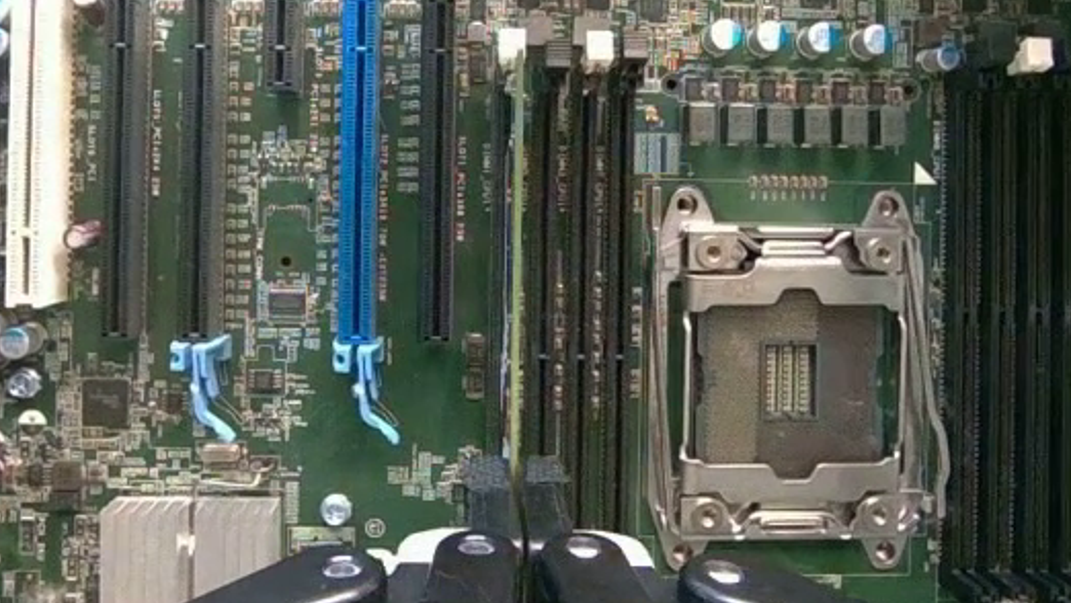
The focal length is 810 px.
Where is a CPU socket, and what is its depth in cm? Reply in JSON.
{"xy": [782, 378], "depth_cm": 22.0}
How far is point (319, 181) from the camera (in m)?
0.219
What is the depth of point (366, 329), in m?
0.209
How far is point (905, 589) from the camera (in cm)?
22.2
